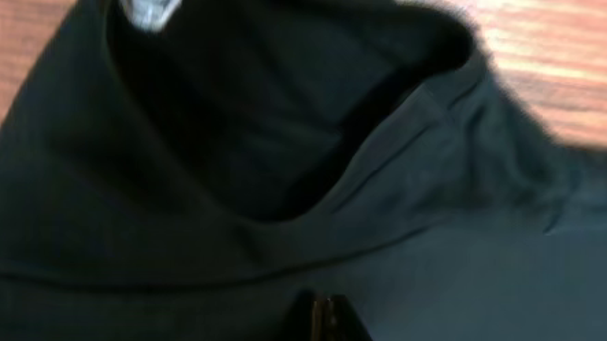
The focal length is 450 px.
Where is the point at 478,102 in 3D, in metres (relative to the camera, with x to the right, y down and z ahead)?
(0.056, -0.022, 0.139)

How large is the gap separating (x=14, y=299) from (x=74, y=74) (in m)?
0.08

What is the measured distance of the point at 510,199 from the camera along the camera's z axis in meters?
0.14

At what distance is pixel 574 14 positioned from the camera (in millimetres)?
136

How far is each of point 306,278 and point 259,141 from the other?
0.161 ft

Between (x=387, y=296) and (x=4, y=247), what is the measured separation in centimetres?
12.6

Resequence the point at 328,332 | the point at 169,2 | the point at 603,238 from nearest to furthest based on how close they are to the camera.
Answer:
1. the point at 328,332
2. the point at 169,2
3. the point at 603,238

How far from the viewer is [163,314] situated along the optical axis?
0.15 metres

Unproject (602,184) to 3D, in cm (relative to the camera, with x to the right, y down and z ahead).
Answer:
(10.2, 0.5, 14.7)

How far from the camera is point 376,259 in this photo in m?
0.15

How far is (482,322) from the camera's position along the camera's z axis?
15.9 centimetres

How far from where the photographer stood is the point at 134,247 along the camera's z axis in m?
0.15

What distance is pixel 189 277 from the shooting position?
0.15 metres

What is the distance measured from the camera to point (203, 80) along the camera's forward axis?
0.14 meters

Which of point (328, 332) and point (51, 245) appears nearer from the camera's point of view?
point (328, 332)

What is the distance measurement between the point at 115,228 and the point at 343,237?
73 millimetres

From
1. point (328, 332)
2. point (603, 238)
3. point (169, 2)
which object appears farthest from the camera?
point (603, 238)

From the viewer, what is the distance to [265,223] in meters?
0.15

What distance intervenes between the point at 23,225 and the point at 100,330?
43 mm

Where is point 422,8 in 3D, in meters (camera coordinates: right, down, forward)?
(0.037, -0.050, 0.133)

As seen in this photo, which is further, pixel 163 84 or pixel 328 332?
pixel 163 84

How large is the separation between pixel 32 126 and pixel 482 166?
0.14 meters

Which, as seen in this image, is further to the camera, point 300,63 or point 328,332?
point 300,63
